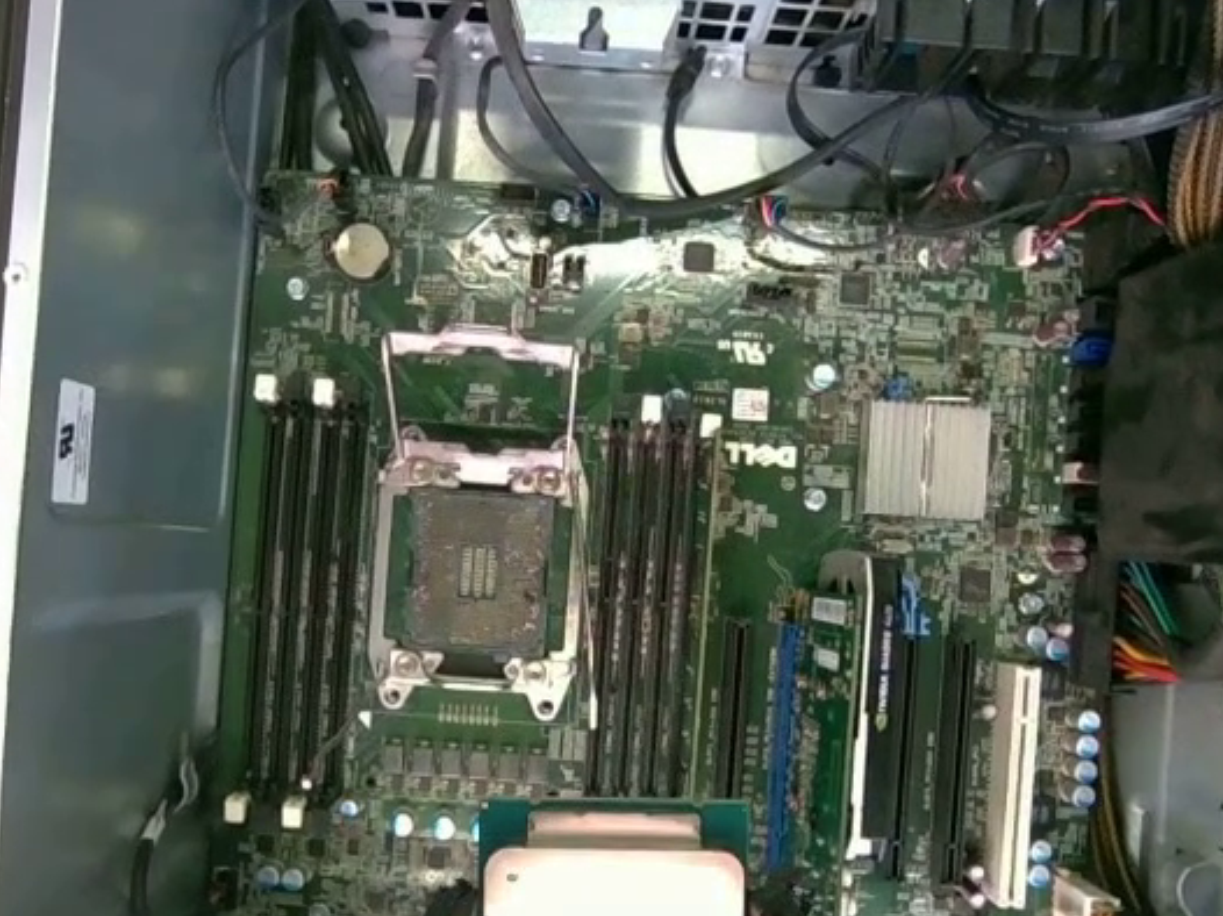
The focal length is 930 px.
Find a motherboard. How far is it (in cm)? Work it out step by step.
Pixel: (621, 510)
Edge pixels: (233, 574), (1066, 624)
Span in the image = √((1066 - 233)² + (624 - 574)²) = 834 px
Physical span ≈ 30.2 cm
Distance = focal length × physical span / span in the image = 930 × 30.2 / 834 = 33.7 cm
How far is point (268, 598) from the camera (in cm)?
33.4
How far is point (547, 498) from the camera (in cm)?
33.4
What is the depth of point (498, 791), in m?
0.336
